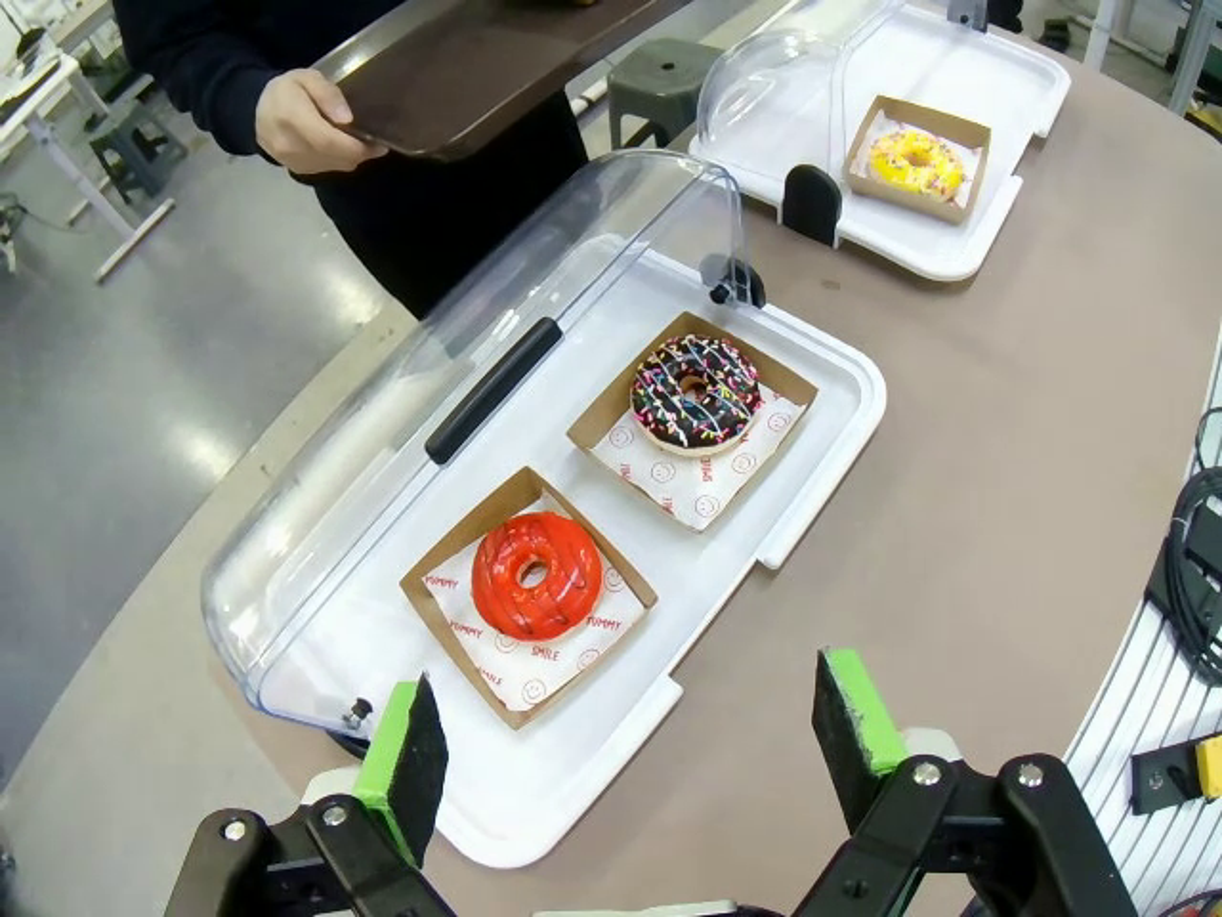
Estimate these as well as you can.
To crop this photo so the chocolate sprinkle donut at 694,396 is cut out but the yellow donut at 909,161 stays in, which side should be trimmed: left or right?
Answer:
Left.
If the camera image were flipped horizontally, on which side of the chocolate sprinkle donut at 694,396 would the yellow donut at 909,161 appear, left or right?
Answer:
Left.
